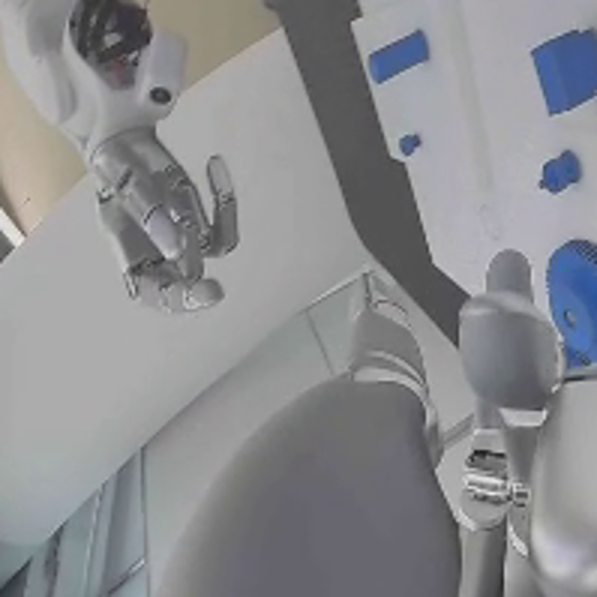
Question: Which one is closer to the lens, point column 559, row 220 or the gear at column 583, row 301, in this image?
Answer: The gear at column 583, row 301

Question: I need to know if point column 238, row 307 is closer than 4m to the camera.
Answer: Yes

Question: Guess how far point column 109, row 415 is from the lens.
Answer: 1.60m

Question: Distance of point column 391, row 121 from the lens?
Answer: 0.34m

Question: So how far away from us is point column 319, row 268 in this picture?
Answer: 1.88m

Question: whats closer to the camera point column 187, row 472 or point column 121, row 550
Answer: Point column 187, row 472

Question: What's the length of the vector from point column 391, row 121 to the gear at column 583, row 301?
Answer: 0.22m

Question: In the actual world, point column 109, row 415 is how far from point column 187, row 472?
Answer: 0.37m

